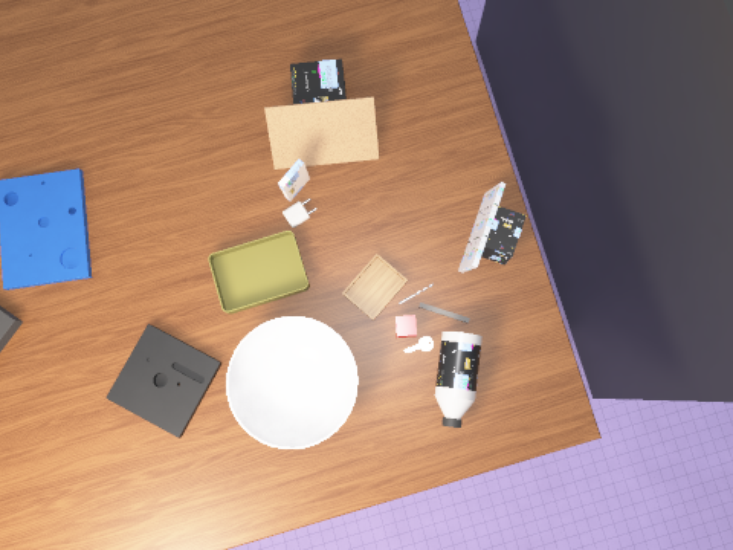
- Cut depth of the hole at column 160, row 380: 1.2 cm
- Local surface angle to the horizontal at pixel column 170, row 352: 0°
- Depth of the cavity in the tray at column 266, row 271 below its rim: 2.3 cm
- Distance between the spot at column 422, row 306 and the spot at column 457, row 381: 14.1 cm
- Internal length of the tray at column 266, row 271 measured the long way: 13.8 cm
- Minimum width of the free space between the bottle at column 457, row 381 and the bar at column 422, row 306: 2.2 cm
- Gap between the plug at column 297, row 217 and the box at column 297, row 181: 0.9 cm
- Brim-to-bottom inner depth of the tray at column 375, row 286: 0.8 cm
